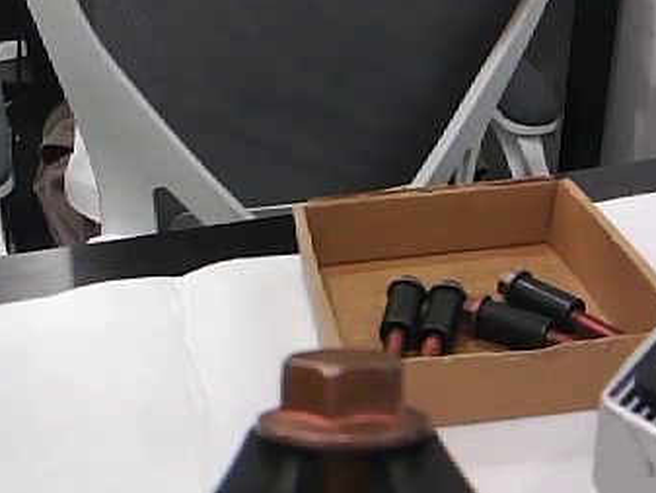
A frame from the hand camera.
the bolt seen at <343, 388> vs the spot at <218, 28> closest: bolt seen at <343, 388>
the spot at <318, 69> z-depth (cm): 76.1
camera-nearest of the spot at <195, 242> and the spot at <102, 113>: spot at <195, 242>
